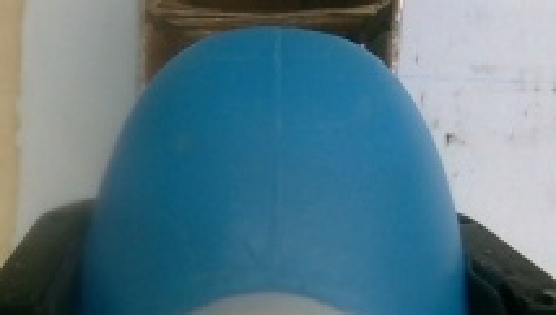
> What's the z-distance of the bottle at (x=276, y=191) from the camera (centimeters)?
7.4
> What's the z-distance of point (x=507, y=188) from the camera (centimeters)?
41.0
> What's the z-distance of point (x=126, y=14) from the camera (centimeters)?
39.8
